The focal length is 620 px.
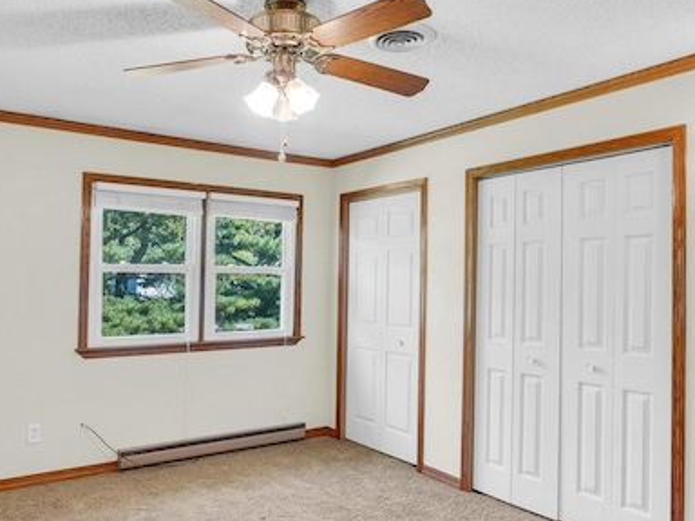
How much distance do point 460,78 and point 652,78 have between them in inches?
36.5

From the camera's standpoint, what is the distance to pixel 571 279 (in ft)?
11.6

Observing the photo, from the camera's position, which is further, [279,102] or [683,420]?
[683,420]

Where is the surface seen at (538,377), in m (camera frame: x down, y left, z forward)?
(0.69, -1.12, 3.68)

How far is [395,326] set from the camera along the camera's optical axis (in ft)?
15.7

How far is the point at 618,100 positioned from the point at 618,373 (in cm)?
143

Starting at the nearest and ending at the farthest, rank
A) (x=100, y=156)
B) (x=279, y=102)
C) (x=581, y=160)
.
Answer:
(x=279, y=102), (x=581, y=160), (x=100, y=156)

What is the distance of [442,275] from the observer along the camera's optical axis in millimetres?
4337

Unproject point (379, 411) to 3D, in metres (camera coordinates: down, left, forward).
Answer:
(1.20, -0.25, 4.89)

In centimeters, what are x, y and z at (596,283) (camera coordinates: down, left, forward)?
(12, -135, 341)

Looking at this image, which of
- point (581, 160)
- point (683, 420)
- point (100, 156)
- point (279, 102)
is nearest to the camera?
point (279, 102)

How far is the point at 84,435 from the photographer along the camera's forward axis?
412cm

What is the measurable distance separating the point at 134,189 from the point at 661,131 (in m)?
3.31

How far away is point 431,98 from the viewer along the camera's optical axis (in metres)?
3.61

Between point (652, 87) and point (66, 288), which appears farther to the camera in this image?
point (66, 288)

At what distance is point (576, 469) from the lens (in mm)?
3455

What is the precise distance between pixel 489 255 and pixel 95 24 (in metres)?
2.64

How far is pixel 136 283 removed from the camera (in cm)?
443

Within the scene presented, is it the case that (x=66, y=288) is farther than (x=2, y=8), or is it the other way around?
(x=66, y=288)

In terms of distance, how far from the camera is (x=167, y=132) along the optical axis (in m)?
4.41

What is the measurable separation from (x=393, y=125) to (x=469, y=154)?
1.79 feet

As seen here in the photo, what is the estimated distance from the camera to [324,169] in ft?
17.6

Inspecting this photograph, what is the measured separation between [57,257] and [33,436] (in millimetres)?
1182
